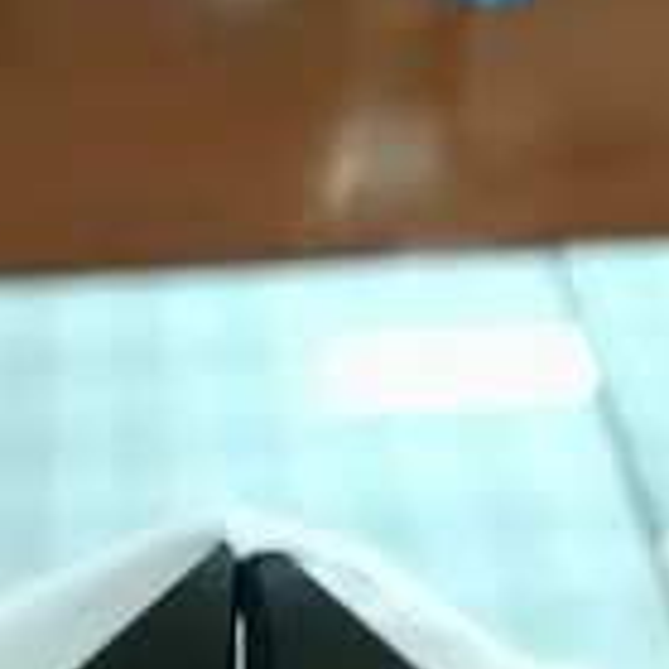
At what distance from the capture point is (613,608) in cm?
68.9

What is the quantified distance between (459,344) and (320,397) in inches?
4.48

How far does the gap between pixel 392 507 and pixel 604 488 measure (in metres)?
0.141

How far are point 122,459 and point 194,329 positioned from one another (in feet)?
0.407

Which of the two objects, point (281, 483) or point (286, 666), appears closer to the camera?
point (286, 666)

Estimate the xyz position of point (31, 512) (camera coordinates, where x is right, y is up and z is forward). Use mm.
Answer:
(-199, -117, 708)

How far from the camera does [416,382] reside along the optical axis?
2.606ft

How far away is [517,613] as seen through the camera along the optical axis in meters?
0.683

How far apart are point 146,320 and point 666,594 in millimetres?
403

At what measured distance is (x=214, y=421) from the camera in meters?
0.763

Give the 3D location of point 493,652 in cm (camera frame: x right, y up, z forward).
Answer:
(9.4, -19.0, 66.6)

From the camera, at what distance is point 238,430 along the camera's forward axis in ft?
2.493

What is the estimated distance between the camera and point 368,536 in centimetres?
71.2

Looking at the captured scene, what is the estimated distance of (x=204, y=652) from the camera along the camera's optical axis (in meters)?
0.144

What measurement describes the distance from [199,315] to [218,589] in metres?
0.665

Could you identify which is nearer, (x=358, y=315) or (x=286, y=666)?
(x=286, y=666)

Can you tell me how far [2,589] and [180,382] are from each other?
0.194 m

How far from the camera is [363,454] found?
0.753 meters

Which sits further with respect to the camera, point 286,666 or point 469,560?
point 469,560

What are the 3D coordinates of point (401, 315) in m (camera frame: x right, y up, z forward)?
(0.050, 0.014, 0.833)

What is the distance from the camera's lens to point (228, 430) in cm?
75.9
